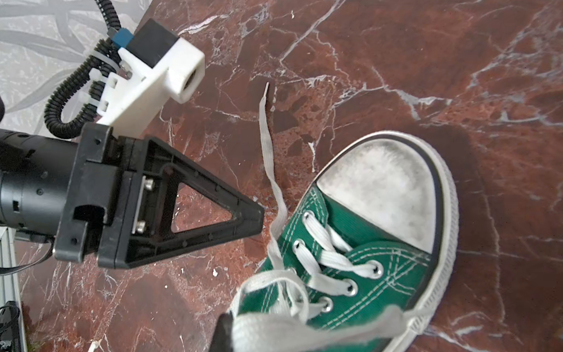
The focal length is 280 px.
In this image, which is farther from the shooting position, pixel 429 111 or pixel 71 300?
pixel 71 300

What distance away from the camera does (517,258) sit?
0.567 ft

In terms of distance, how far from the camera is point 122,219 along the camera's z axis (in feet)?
0.421

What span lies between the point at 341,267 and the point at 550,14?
19.9cm

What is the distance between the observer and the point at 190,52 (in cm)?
17.5

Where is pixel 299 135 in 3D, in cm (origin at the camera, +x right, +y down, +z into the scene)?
(1.4, -3.4, 25.9)

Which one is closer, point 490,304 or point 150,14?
point 490,304

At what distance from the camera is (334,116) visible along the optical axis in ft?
0.820

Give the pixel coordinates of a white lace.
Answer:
(323,340)

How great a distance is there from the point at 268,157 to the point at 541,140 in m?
0.175

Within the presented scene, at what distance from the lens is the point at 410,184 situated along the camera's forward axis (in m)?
0.168

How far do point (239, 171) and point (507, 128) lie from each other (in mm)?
197

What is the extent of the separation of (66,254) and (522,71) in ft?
0.906

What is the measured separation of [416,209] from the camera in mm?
165

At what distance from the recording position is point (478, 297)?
6.85 inches

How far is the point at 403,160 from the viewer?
0.567 ft

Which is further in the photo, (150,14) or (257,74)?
(150,14)

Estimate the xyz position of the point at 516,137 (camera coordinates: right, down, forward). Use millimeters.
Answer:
(135, -22, 191)
